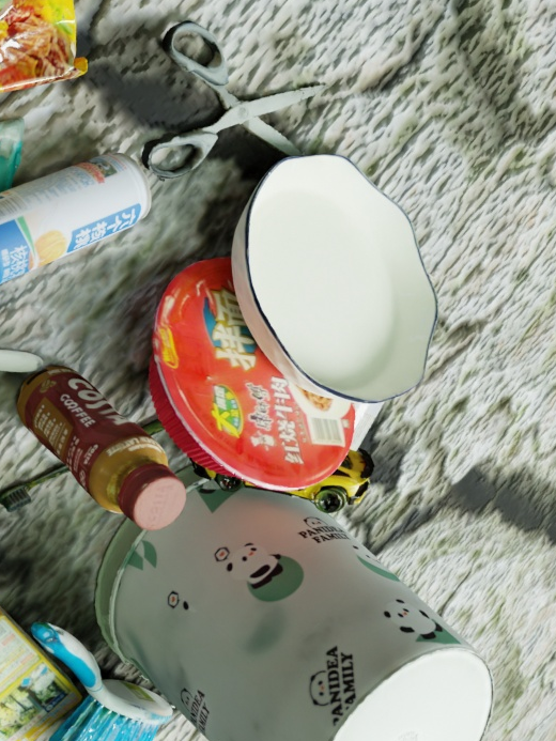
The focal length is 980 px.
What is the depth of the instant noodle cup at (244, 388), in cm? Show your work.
Opposite edges: (166, 287), (328, 477)
Physical size ≈ 19.5 cm
Apparent size = √((328 − 166)² + (477 − 287)²) = 250 px
Depth = focal length × physical size / apparent size = 980 × 19.5 / 250 = 76.4 cm
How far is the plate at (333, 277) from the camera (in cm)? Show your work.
Opposite edges: (336, 155), (338, 397)
Physical size ≈ 19.2 cm
Apparent size = √((338 − 336)² + (397 − 155)²) = 242 px
Depth = focal length × physical size / apparent size = 980 × 19.2 / 242 = 77.8 cm
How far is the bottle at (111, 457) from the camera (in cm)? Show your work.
Opposite edges: (30, 376), (175, 520)
Physical size ≈ 14.3 cm
Apparent size = √((175 − 30)² + (520 − 376)²) = 204 px
Depth = focal length × physical size / apparent size = 980 × 14.3 / 204 = 68.7 cm
